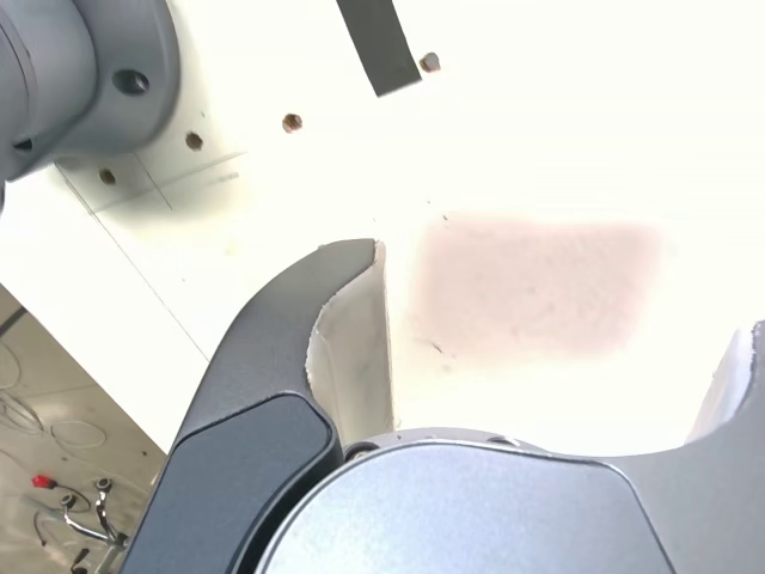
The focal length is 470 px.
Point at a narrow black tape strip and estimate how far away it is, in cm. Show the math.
Position in the image: (379, 46)
Edge pixels: (357, 49), (402, 31)
Apparent size = √((402 - 357)² + (49 - 31)²) = 48 px
Actual size ≈ 1.9 cm
Depth = focal length · actual size / apparent size = 470 · 1.9 / 48 = 18.6 cm
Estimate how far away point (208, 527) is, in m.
0.059
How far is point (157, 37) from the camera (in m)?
0.185
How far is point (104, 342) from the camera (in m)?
0.320
